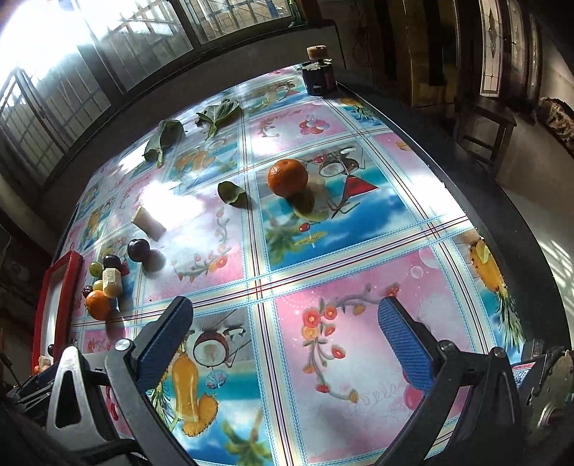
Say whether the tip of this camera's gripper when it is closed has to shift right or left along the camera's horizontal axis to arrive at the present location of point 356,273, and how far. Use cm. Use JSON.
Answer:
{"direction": "right", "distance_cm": 4.9}

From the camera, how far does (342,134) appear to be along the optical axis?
0.797 feet

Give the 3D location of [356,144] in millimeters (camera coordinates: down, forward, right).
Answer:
(-104, 225, 81)

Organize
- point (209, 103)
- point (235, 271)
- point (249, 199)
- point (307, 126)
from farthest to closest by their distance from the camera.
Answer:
point (209, 103) > point (307, 126) > point (249, 199) > point (235, 271)

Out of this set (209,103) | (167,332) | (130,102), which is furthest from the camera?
(130,102)

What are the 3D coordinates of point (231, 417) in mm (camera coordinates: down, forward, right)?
(127, 112, -37)

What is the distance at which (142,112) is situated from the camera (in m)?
0.96

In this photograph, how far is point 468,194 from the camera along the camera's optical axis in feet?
0.47

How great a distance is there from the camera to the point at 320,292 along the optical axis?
5.87 inches

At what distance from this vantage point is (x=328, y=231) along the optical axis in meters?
0.17

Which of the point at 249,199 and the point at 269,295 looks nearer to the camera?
the point at 269,295

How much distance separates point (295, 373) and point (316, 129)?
0.891 ft

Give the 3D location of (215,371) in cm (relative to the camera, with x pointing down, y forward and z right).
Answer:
(10.0, 13.6, -5.1)

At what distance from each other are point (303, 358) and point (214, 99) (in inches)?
21.10

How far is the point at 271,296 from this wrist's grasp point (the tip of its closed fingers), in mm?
32

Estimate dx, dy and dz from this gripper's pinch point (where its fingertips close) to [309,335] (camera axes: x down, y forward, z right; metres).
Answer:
(0.029, 0.005, 0.015)

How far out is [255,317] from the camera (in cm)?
15.3

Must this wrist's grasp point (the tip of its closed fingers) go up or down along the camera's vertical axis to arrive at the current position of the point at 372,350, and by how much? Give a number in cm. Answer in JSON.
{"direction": "down", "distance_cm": 3.5}

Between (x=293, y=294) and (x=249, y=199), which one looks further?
(x=249, y=199)

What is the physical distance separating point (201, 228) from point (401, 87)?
1363mm

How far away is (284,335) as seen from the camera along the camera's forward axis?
13.9 centimetres

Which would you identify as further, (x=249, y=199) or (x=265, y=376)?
(x=249, y=199)

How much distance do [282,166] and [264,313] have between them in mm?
122

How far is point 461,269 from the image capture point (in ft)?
0.40

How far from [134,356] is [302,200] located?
177 mm

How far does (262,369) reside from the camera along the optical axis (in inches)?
5.10

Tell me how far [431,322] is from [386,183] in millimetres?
127
